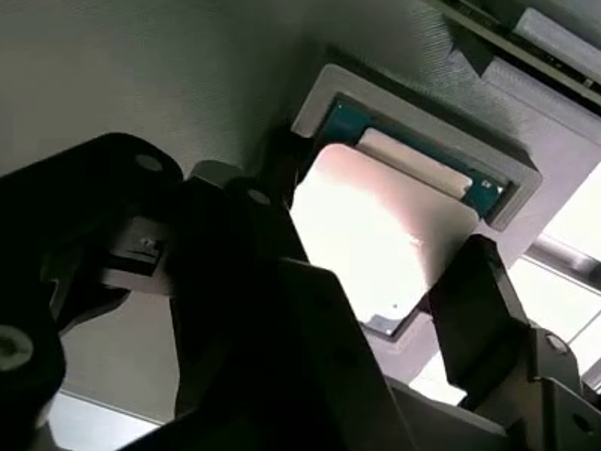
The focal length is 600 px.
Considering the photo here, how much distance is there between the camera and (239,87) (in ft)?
0.457

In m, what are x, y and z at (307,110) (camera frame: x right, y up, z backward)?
(0.002, 0.025, -0.129)

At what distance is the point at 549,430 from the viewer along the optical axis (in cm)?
8.9

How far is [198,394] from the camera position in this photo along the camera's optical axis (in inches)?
3.82

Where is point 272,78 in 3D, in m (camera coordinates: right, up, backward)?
(-0.006, 0.034, -0.138)

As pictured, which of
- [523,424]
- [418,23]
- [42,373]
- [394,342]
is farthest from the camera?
[394,342]

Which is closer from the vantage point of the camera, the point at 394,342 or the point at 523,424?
the point at 523,424

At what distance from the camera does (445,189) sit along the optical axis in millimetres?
139

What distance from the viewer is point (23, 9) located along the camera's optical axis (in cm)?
13.2

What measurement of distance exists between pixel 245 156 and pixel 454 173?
0.167 ft

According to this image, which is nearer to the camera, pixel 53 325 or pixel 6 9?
pixel 53 325

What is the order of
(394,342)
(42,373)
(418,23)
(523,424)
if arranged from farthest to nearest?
(394,342)
(418,23)
(523,424)
(42,373)

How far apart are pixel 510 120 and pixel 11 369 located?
0.118m

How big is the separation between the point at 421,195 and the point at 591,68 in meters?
0.044

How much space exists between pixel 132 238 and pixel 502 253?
0.100 m

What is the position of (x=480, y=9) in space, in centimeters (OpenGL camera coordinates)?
(3.7, 4.5, -12.3)

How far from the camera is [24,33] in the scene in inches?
5.28

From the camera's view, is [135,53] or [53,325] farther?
[135,53]

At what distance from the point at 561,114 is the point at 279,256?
6.2cm

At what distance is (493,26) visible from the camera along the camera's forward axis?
0.371 feet

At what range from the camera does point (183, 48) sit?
13.5 centimetres

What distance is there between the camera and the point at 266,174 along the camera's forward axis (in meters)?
0.144

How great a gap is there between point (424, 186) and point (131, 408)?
0.129m
